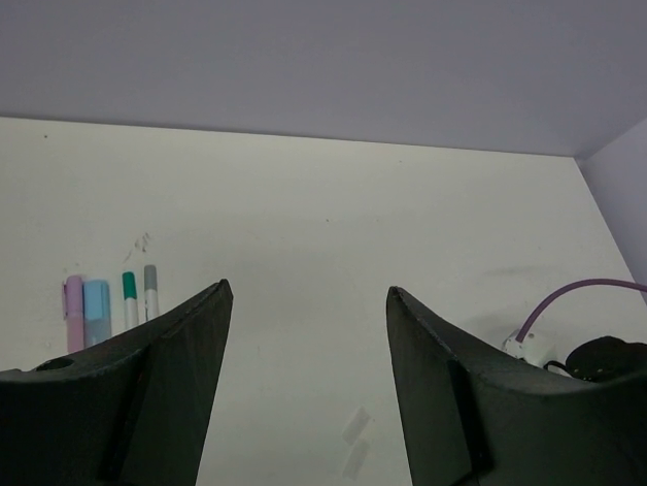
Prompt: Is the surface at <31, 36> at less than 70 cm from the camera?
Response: Yes

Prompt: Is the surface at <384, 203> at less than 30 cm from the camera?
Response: No

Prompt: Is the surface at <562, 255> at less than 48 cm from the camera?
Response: No

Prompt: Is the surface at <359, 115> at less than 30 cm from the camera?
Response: No

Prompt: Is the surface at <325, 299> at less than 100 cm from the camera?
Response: Yes

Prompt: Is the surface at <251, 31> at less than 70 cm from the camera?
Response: Yes

